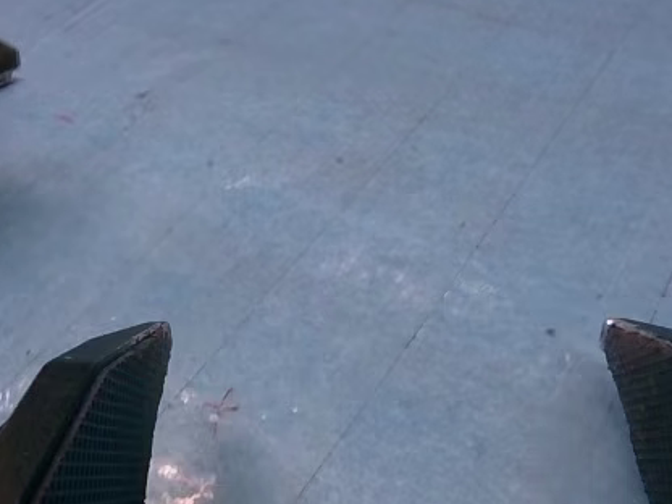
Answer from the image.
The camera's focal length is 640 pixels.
1. Along the viewing direction, how far away is the spot at pixel (315,310)?
Approx. 134 millimeters.
2. Compared with the spot at pixel (299,304), is the spot at pixel (661,15) farther from the camera?
Yes.
3. Where along the depth axis is the spot at pixel (558,209), counting from the camera?
Approx. 141 millimeters.
4. What's the distance from my viewpoint to the spot at pixel (231,487)?
Approx. 110 millimeters.
5. How far back from the lens is the spot at pixel (365,176)?
Approx. 159 millimeters.
